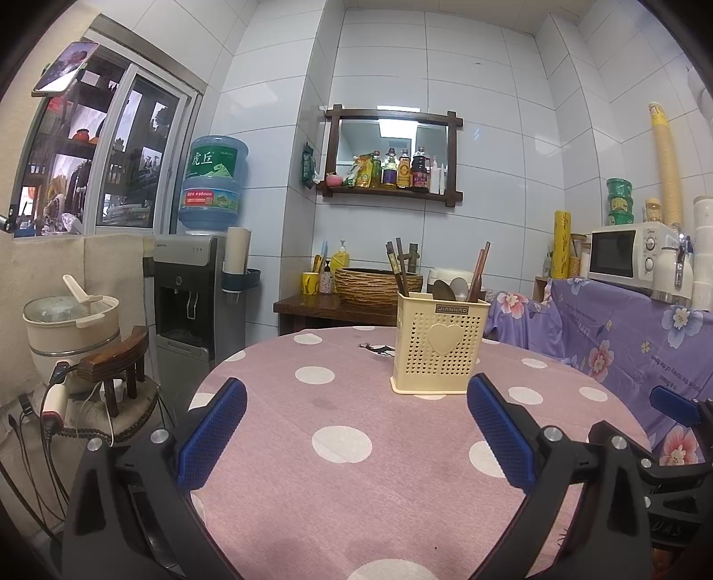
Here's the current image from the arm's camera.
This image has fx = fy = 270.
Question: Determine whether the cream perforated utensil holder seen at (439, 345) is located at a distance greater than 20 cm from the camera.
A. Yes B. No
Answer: A.

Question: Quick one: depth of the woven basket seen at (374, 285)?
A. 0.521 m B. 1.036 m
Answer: B.

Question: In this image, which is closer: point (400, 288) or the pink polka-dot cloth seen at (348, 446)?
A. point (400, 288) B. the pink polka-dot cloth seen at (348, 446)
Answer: B.

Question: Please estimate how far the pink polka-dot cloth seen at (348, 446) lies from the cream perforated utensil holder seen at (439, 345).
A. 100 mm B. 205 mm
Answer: B.

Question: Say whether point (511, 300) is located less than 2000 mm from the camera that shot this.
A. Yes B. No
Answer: A.

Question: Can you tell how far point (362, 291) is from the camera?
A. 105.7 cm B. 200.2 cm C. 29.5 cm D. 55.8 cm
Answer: A.

